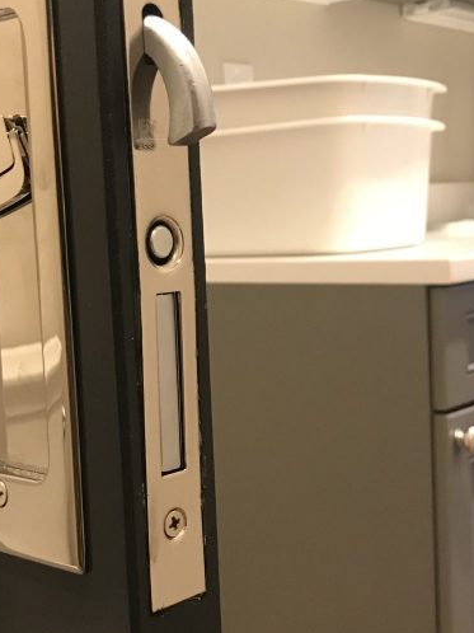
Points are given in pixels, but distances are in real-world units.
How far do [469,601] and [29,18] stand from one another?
1146 millimetres

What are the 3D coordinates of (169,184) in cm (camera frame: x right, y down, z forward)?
(-2, -4, 37)

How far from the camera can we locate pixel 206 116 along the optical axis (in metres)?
0.35

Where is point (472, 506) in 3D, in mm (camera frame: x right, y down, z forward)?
(288, 234, 1356)

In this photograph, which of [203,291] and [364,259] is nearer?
[203,291]

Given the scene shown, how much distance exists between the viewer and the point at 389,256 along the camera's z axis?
1380 mm

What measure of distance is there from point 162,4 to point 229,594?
127 cm

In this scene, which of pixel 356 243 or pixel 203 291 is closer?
pixel 203 291

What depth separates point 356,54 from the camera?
2237 mm

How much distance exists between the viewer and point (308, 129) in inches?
57.3

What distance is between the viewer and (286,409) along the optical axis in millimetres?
1439

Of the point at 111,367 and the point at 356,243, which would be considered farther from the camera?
the point at 356,243

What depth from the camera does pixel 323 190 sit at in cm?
146

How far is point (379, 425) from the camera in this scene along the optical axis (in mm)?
1351

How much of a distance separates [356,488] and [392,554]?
9 cm

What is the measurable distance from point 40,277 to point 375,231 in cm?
117

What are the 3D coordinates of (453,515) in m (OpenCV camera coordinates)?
(0.26, 0.24, 1.32)

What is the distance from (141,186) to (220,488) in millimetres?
1201

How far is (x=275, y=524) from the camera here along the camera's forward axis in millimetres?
1474

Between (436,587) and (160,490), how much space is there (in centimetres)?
103

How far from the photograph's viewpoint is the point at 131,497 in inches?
14.2
